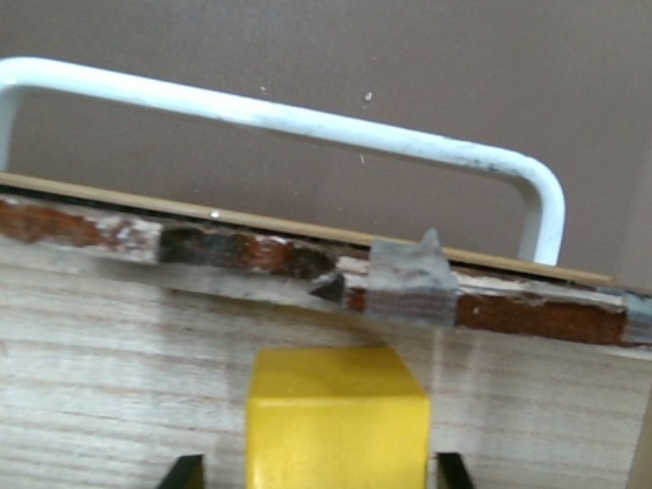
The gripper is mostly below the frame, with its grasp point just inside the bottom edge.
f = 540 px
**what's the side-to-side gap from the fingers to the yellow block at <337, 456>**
Right by 0.6 centimeters

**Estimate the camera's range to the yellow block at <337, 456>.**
13.6 centimeters

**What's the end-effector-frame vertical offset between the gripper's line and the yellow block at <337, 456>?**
Up by 1.8 centimeters

